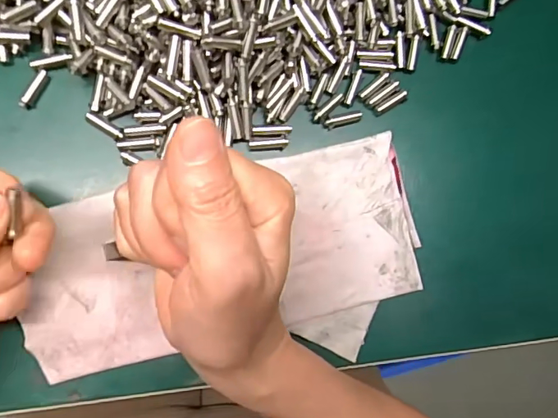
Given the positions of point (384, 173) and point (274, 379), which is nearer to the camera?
point (274, 379)

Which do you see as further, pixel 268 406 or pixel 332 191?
pixel 332 191

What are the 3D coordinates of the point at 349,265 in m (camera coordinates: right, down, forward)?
(0.038, 0.030, 0.266)

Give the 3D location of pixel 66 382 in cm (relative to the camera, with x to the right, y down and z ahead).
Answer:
(-10.3, 8.4, 24.0)

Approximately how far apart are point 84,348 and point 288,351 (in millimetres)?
107

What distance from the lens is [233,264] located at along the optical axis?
15.4 cm

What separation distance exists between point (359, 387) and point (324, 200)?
0.314 ft

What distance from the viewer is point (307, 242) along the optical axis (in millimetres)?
264

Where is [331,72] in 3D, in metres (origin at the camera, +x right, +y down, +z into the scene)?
(0.028, -0.075, 0.270)

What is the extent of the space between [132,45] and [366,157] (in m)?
0.134

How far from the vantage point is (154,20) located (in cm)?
23.7

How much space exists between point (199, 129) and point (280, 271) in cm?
5.6

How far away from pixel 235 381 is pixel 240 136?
128 millimetres

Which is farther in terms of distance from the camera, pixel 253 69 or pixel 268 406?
pixel 253 69

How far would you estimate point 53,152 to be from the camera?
0.878 feet

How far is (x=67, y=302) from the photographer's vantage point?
0.242 meters

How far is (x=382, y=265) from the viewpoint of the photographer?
26.8 cm

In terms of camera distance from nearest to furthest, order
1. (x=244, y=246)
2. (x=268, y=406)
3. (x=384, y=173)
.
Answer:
(x=244, y=246), (x=268, y=406), (x=384, y=173)

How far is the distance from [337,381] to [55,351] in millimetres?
135

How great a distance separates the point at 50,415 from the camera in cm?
42.5

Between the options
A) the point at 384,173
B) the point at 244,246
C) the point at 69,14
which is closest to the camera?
the point at 244,246

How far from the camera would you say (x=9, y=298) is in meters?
0.210

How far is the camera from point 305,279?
26.2cm
